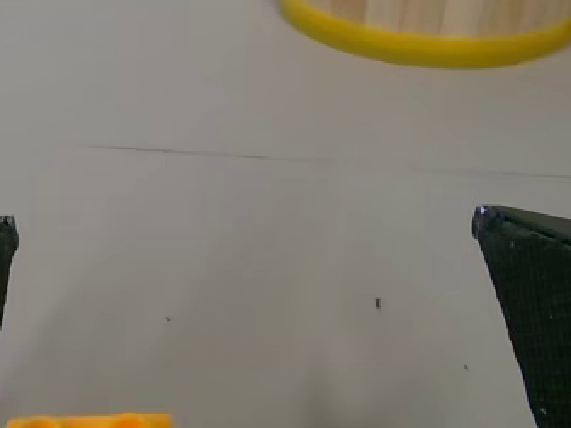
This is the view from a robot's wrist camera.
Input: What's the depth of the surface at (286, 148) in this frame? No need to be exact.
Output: 27 centimeters
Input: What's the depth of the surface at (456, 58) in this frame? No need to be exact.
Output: 33 centimeters
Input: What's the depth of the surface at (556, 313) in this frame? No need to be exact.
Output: 9 centimeters
